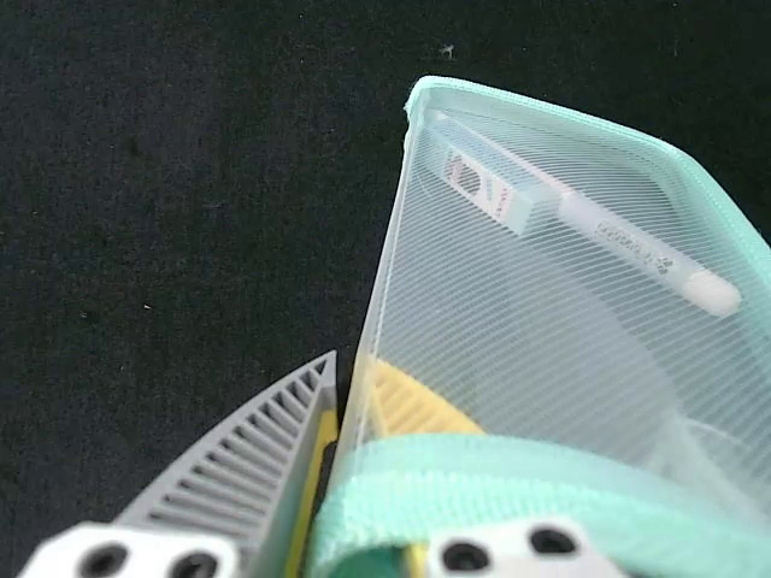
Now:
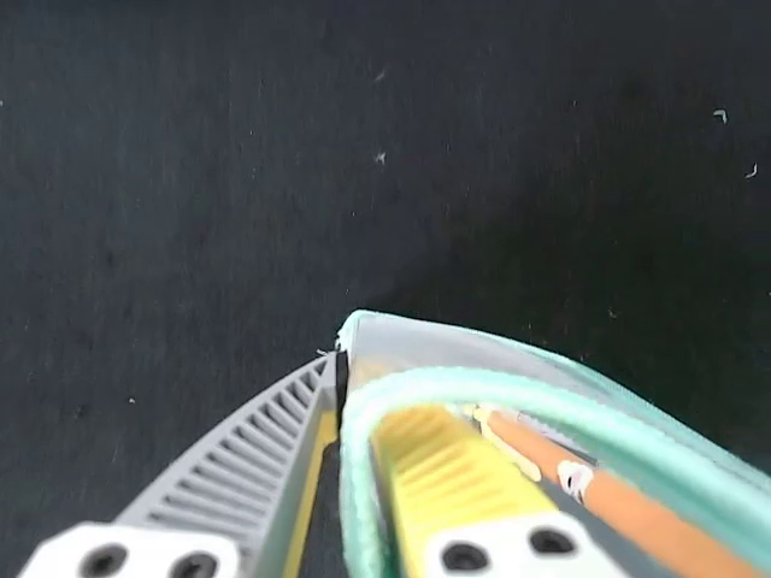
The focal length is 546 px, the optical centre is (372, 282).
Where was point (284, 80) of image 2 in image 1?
out of view
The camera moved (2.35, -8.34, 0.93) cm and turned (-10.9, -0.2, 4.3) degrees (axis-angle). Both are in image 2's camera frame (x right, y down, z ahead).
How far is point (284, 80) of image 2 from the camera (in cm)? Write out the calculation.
In image 1: out of view, so can't triangulate
Depth ≈ 16.9 cm
